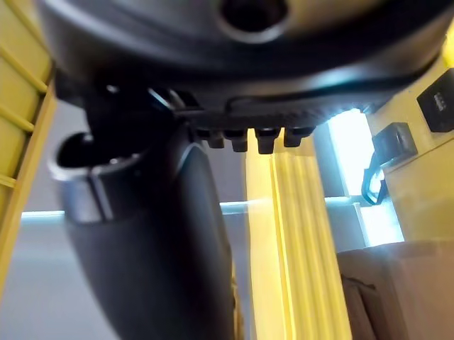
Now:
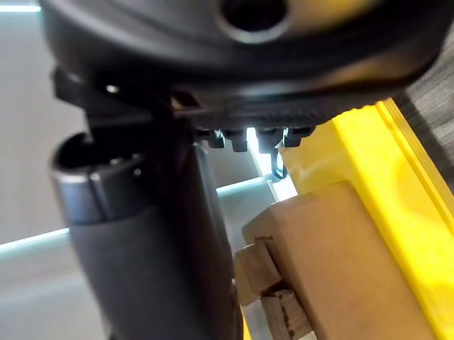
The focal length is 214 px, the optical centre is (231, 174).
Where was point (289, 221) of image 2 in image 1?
[406, 273]
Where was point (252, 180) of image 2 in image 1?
[335, 198]
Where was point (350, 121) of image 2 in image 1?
out of view
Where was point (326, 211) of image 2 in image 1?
out of view
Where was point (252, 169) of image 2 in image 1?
[337, 185]
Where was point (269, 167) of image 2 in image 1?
[358, 188]
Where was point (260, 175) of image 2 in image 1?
[346, 194]
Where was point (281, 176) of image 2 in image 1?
[374, 202]
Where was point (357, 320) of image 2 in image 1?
out of view
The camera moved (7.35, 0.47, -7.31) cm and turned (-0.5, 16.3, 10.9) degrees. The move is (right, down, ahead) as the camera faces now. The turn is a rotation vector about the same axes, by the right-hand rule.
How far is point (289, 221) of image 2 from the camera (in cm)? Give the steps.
Same point in image 1: (406, 273)
Lens distortion: small
Corrected for the turn = (406, 273) rotated by (0.5, -16.3, -10.9) degrees = (333, 231)
Shift in x = 333 - 289 = 44 px
Pixels from centre = 333 - 231 = 102 px
Depth = (focal length · move right - pixels from centre · move ahead) / shift = (214 · 7.35 - 102 · (-7.31)) / 44 = (1572.9 - (-745.62)) / 44 = 2318.52 / 44 = 52.7 cm
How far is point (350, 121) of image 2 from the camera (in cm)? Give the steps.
Same point in image 1: out of view, so can't triangulate
Estimated depth ≈ 60.1 cm
